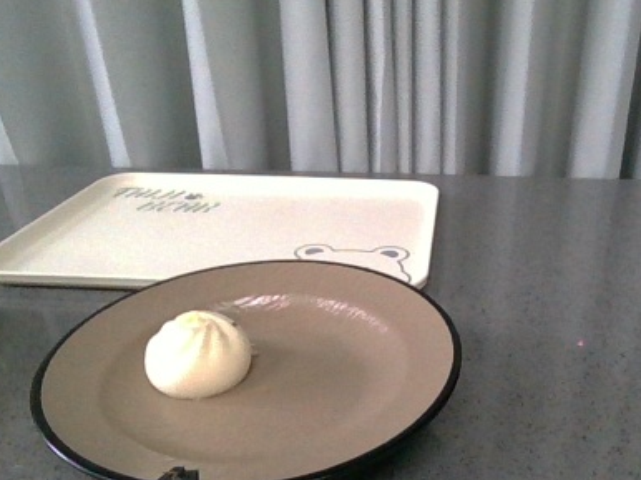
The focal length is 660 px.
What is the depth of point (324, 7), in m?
0.704
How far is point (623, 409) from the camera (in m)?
0.390
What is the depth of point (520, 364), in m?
0.433
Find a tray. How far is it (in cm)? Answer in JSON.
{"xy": [138, 228], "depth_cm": 63.2}
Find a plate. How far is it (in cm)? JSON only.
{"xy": [356, 366], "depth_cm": 39.1}
